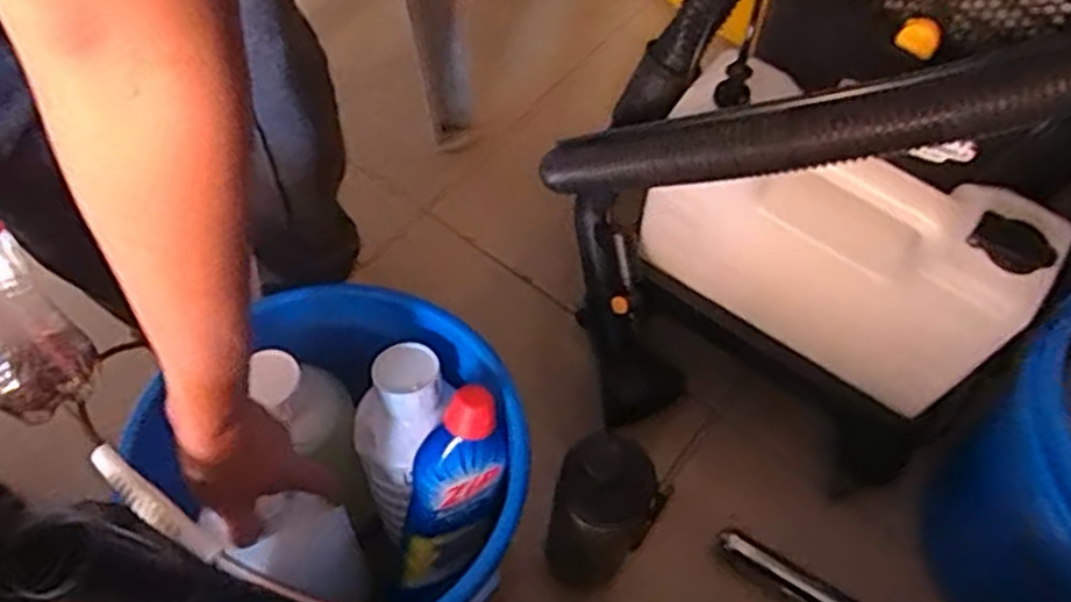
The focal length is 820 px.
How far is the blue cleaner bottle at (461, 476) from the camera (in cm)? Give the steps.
Edge pixels: (473, 383), (443, 588)
Actual size ≈ 15.0 cm
Size in pixels = sqrt((473 - 443)^2 + (588 - 383)^2) = 207 px
Distance from the camera = focal length * actual size / size in pixels = 820 * 15.0 / 207 = 59.4 cm
